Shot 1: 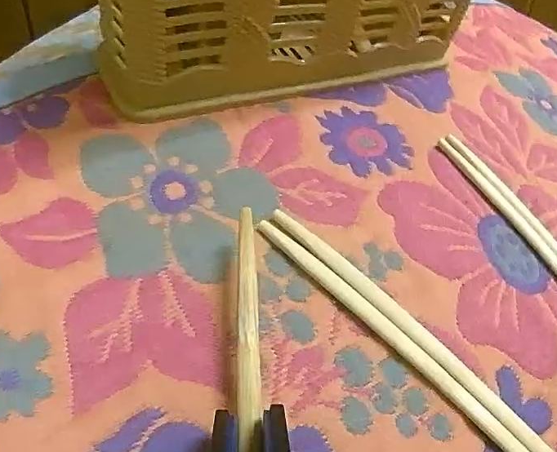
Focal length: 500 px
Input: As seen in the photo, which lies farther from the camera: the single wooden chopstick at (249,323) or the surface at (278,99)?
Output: surface at (278,99)
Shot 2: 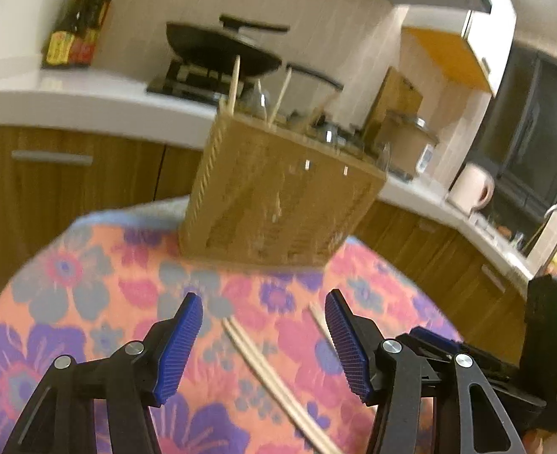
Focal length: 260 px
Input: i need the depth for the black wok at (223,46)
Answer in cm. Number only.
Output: 42.9
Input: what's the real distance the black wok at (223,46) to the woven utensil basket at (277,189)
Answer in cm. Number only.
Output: 41.3
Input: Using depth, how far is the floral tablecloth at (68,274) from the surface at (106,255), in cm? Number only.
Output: 4.4
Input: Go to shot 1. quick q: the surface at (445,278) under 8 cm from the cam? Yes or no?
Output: no
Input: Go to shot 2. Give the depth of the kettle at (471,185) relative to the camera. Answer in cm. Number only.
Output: 96.9
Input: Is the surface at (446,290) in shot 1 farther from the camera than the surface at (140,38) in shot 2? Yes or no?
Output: no
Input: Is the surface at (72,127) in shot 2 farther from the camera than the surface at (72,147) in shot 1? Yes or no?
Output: yes
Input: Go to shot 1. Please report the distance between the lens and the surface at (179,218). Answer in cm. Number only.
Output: 17.4
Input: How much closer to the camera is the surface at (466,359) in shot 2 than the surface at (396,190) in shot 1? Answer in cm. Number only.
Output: 13.2
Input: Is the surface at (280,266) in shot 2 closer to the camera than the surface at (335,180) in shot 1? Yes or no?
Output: no
